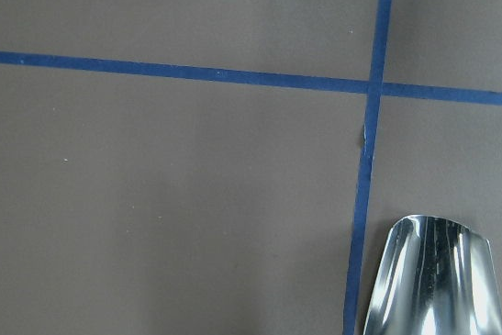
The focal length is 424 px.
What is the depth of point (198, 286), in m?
0.339
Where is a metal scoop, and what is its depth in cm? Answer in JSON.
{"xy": [431, 317], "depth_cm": 30.9}
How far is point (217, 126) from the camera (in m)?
0.336
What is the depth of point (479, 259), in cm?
31.0
